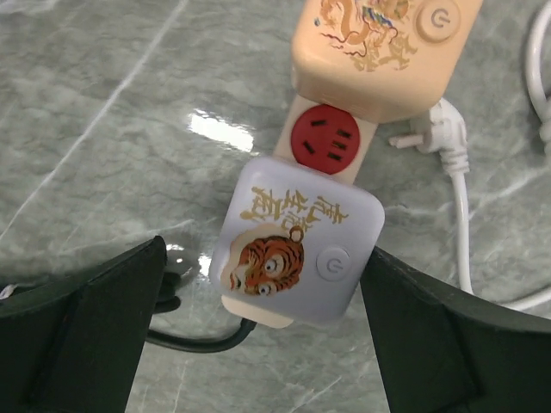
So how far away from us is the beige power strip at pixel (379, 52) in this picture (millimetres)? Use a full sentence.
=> Seen from the camera, the beige power strip at pixel (379, 52) lies at a depth of 114 millimetres.
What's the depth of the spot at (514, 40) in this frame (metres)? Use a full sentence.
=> The depth of the spot at (514, 40) is 0.197 metres.
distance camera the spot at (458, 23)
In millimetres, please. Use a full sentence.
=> The spot at (458, 23) is at a depth of 110 millimetres.
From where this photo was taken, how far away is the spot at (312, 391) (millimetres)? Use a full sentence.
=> In this image, the depth of the spot at (312, 391) is roughly 239 millimetres.
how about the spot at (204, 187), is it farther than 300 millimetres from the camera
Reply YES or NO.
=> NO
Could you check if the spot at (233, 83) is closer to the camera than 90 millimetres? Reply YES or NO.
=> NO
